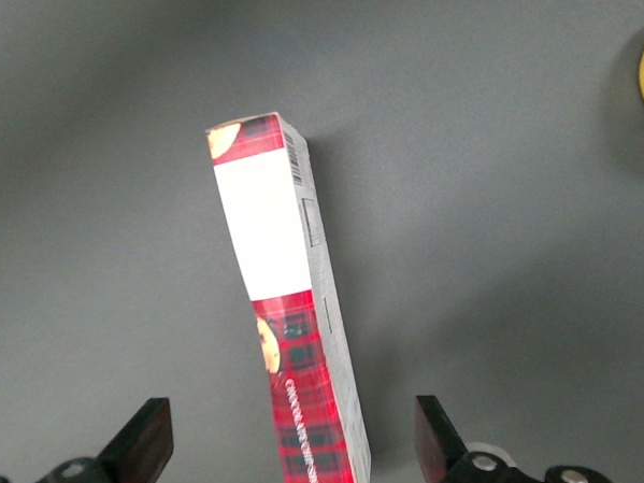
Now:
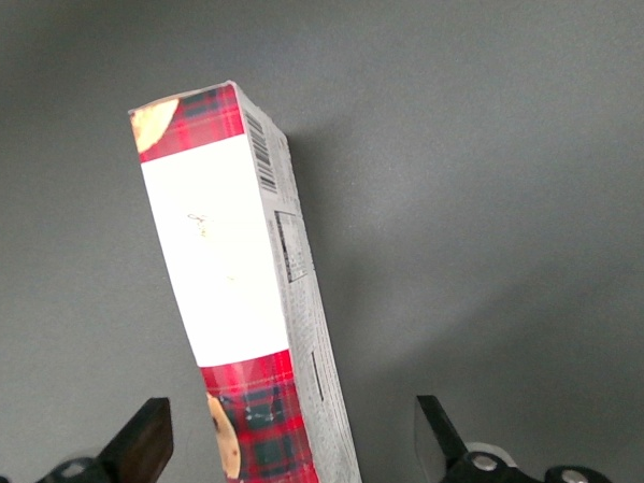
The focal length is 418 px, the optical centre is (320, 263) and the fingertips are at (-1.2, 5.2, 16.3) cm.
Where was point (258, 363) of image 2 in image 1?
[291, 297]
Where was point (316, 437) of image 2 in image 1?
[328, 353]
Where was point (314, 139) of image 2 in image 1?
[327, 142]
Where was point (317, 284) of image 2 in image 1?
[328, 252]
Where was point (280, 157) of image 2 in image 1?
[303, 158]
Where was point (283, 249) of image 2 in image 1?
[307, 224]
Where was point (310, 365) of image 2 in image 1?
[323, 306]
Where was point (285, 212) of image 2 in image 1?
[307, 198]
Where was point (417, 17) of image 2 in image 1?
[406, 52]
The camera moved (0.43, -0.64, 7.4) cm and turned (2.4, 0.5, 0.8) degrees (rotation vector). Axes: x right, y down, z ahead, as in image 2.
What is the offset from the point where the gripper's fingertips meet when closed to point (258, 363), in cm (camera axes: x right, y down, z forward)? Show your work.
Match in image 1: (291, 297)
Lens distortion: small
With the camera's turn undone = (291, 297) rotated by (-2.4, -0.5, -0.8) degrees = (288, 315)
Parallax in y = 315 - 363 = -48 px
Pixels from centre = 315 - 263 = 52 px
Depth = (focal length * move down - pixels from centre * move ahead) / parallax = (418 * (-0.64) - 52 * 7.4) / (-48) = (-267.52 - 384.8) / (-48) = -652.32 / (-48) = 13.6 cm
Right of the camera = (x - centre x) * depth / focal length = (258 - 320) * 13.6 / 418 = -2.0 cm
Down from the camera = (y - centre y) * depth / focal length = (363 - 263) * 13.6 / 418 = 3.3 cm
From the fingertips = (right, down, depth) - fingertips = (-2.0, 3.3, 13.6) - (-1.2, 5.2, 16.3) = (-0.8, -1.9, -2.7) cm
Between the fingers? no
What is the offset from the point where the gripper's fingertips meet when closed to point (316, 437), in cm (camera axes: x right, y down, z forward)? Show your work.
Match in image 1: (328, 353)
Lens distortion: small
With the camera's turn undone = (328, 353) rotated by (-2.4, -0.5, -0.8) degrees = (326, 371)
Parallax in y = 371 - 437 = -66 px
Pixels from centre = 371 - 263 = 108 px
Depth = (focal length * move down - pixels from centre * move ahead) / parallax = (418 * (-0.64) - 108 * 7.4) / (-66) = (-267.52 - 799.2) / (-66) = -1066.72 / (-66) = 16.2 cm
Right of the camera = (x - centre x) * depth / focal length = (316 - 320) * 16.2 / 418 = -0.2 cm
Down from the camera = (y - centre y) * depth / focal length = (437 - 263) * 16.2 / 418 = 6.7 cm
From the fingertips = (right, down, depth) - fingertips = (-0.2, 6.7, 16.2) - (-1.2, 5.2, 16.3) = (1.0, 1.5, -0.1) cm
Between the fingers? maybe
